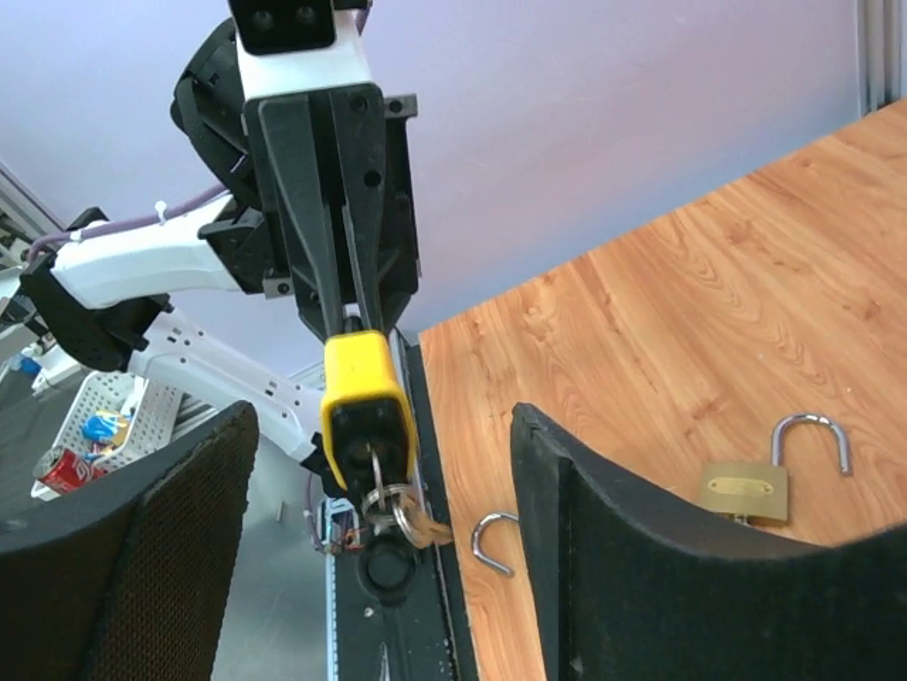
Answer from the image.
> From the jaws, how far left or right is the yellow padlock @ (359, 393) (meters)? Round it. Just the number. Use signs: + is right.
-0.01
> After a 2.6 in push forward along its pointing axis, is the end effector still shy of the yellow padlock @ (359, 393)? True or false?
false
